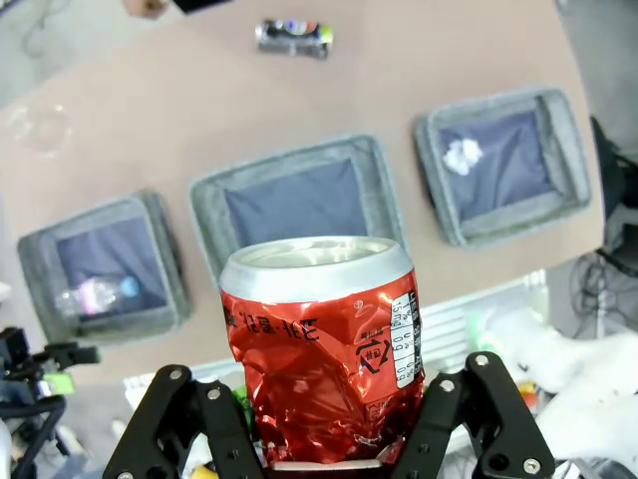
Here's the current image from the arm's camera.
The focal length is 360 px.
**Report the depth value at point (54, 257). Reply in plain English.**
It's roughly 561 millimeters from the lens.

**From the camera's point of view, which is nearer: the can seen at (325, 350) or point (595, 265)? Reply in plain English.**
The can seen at (325, 350) is nearer.

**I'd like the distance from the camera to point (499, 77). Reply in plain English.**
Somewhere near 547 millimeters.

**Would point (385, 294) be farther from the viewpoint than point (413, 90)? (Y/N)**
N

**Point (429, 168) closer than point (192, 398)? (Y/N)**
N

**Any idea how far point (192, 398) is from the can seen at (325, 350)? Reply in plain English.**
54 millimeters or so.

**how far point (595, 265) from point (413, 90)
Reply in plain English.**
Roughly 1740 millimeters in a straight line.

